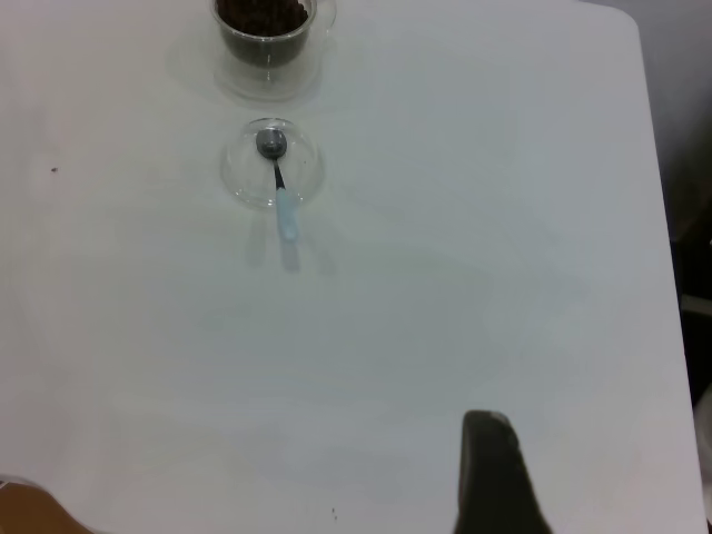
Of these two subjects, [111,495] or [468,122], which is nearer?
[111,495]

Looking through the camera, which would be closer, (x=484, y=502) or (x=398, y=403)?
(x=484, y=502)

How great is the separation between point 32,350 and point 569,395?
38.2 centimetres

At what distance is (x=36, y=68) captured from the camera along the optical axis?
1.988 ft

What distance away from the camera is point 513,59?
0.666 meters

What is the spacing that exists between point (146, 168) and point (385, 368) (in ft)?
0.850

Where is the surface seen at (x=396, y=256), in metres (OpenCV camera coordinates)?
(0.038, -0.014, 0.541)

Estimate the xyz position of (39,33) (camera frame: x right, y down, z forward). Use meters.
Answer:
(-0.285, -0.221, 0.627)

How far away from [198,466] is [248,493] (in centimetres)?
3.8

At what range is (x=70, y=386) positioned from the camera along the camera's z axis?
0.465m

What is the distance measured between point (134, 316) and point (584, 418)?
13.10 inches

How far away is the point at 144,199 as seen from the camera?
54.6 centimetres

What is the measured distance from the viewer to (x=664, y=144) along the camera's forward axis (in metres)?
1.004

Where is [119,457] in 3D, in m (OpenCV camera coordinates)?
(-0.150, 0.120, 0.445)

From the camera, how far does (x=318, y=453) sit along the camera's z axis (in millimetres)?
457

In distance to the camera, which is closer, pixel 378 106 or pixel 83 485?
pixel 83 485

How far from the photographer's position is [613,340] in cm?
52.0

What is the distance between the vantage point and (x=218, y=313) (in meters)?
0.502

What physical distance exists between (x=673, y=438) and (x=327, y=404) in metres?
0.247

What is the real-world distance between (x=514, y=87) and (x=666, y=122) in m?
0.431

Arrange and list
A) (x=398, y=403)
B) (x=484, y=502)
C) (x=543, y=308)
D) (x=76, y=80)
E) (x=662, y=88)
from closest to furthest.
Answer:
(x=484, y=502) < (x=398, y=403) < (x=543, y=308) < (x=76, y=80) < (x=662, y=88)

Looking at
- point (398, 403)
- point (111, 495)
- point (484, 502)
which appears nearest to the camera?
point (484, 502)

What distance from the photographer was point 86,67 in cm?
61.2
